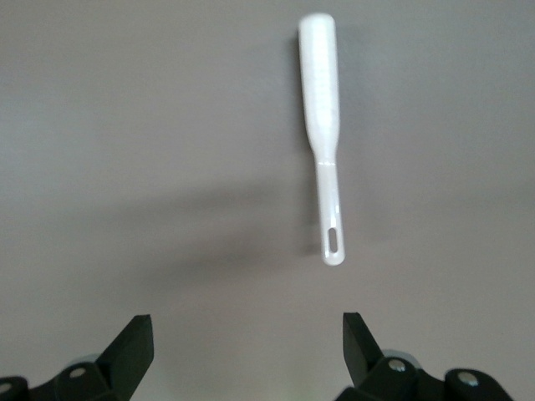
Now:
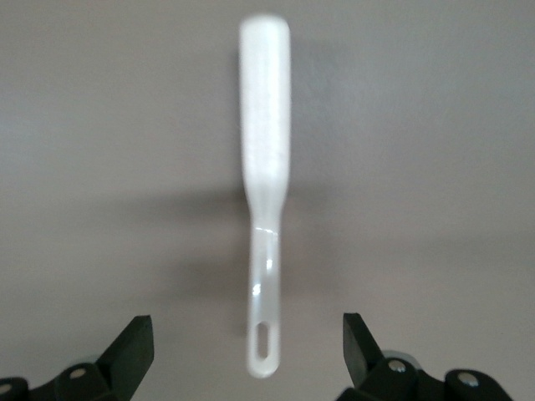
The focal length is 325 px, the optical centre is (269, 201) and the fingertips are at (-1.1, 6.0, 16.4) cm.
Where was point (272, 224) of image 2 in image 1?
[331, 160]
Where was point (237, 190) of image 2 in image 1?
[297, 143]
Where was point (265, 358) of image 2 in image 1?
[335, 252]
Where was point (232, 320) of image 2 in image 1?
[302, 241]
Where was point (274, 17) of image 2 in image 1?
[323, 13]
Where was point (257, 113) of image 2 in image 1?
[313, 83]
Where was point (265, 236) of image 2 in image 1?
[326, 168]
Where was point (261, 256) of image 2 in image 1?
[325, 183]
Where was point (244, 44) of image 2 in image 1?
[302, 35]
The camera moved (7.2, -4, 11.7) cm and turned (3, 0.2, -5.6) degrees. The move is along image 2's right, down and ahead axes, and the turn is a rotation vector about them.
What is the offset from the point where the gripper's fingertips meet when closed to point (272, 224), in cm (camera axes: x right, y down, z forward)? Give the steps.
In image 1: (331, 160)
Lens distortion: small
With the camera's turn undone = (331, 160) rotated by (-3, -0.2, 5.6) degrees = (332, 183)
Parallax in x = 332 − 272 = 60 px
Pixels from centre = 332 − 269 = 63 px
Depth = (focal length × move right − pixels from centre × move ahead) / parallax = (325 × 7.2 − 63 × 11.7) / 60 = (2340 − 737.1) / 60 = 1602.9 / 60 = 26.7 cm
Right of the camera = (x − centre x) × depth / focal length = (272 − 269) × 26.7 / 325 = 0.2 cm
Down from the camera = (y − centre y) × depth / focal length = (224 − 201) × 26.7 / 325 = 1.9 cm
From the fingertips = (right, down, depth) − fingertips = (0.2, 1.9, 26.7) − (-1.1, 6.0, 16.4) = (1.3, -4.1, 10.3) cm
If I closed now, would that point be between the fingertips? no
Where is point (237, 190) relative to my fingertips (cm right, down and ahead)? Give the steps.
In image 1: (297, 143)
Lens distortion: small
With the camera's turn undone = (297, 143) rotated by (-3, -0.2, 5.6) degrees = (300, 163)
Parallax in x = 300 − 237 = 63 px
Pixels from centre = 300 − 269 = 31 px
Depth = (focal length × move right − pixels from centre × move ahead) / parallax = (325 × 7.2 − 31 × 11.7) / 63 = (2340 − 362.7) / 63 = 1977.3 / 63 = 31.4 cm
Right of the camera = (x − centre x) × depth / focal length = (237 − 269) × 31.4 / 325 = -3.1 cm
Down from the camera = (y − centre y) × depth / focal length = (190 − 201) × 31.4 / 325 = -1.1 cm
From the fingertips = (right, down, depth) − fingertips = (-3.1, -1.1, 31.4) − (-1.1, 6.0, 16.4) = (-2.0, -7.1, 15.0) cm
If I closed now, would that point be between the fingertips? no
